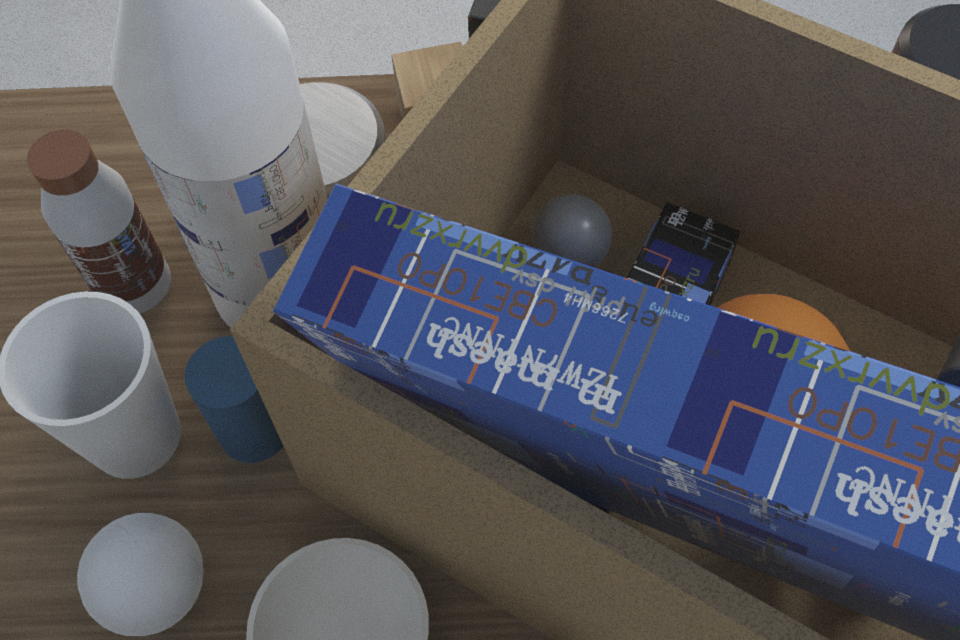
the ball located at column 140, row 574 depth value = 18.9 inches
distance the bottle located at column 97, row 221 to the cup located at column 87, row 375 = 3.1 inches
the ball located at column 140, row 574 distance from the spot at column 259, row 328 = 5.9 inches
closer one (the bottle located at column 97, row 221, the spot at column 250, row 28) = the spot at column 250, row 28
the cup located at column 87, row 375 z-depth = 21.7 inches
